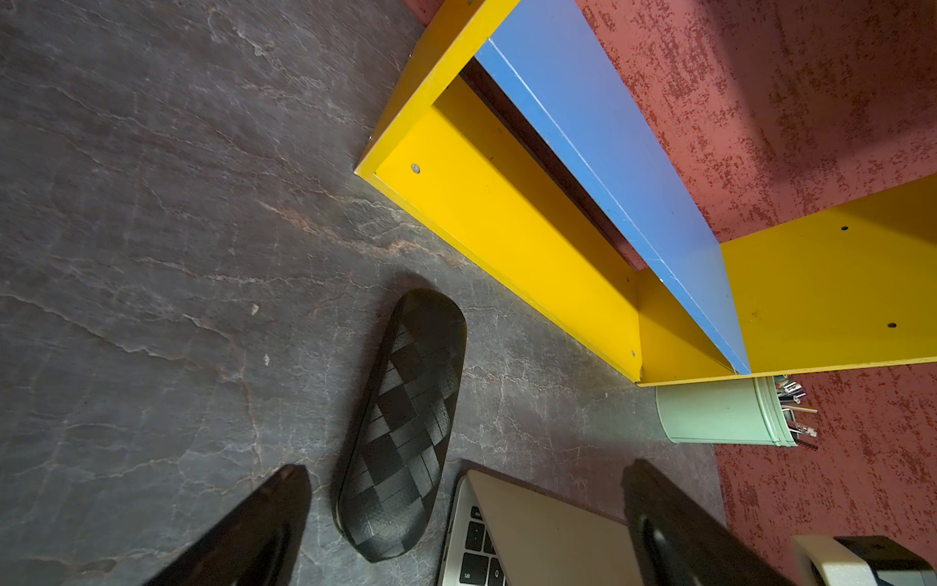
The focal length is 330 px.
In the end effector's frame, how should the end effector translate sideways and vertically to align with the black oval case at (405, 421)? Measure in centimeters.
Move 3.7 cm to the left and 7.0 cm down.
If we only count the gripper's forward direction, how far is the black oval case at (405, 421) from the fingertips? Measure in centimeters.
It's 8.4 cm.
